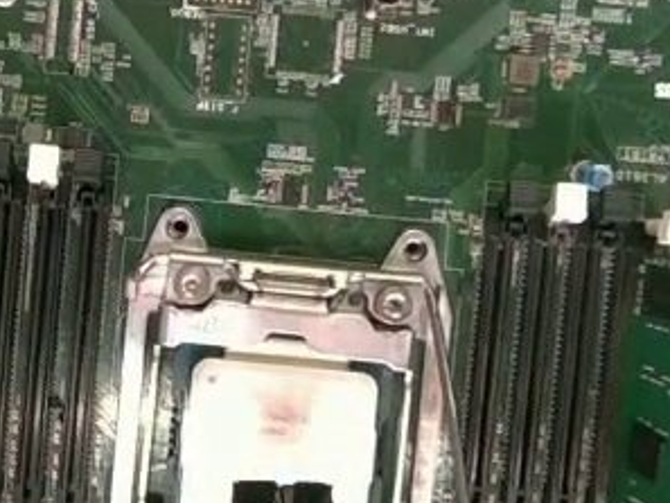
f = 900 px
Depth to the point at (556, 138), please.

21.5 centimetres

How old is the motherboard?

Can't tell from the photo.

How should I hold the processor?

Gently, by its edges.

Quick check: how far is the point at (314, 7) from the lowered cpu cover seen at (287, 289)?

6.6 centimetres

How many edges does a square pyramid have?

A square pyramid has eight edges.

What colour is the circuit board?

The circuit board is green.

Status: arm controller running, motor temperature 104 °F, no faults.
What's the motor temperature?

The motor temperature is 104 °F.

